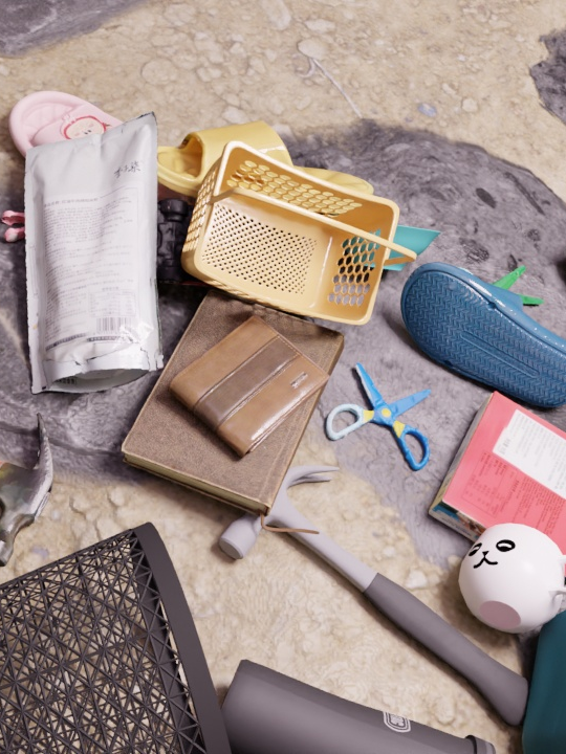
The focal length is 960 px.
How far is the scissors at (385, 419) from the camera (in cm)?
95.8
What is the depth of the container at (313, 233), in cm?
88.9
